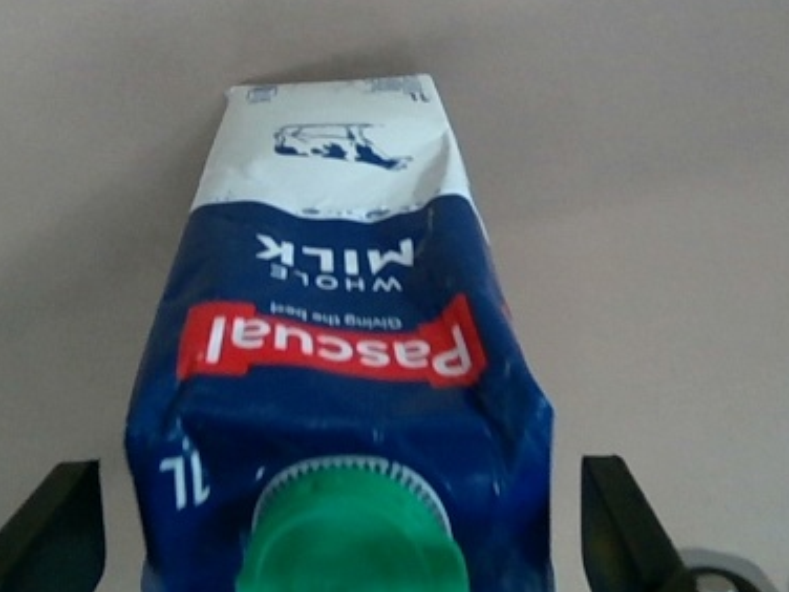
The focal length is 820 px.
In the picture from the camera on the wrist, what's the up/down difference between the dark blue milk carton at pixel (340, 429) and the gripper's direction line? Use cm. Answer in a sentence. The gripper-frame vertical offset from the gripper line to the dark blue milk carton comes out to 2.2 centimeters up.
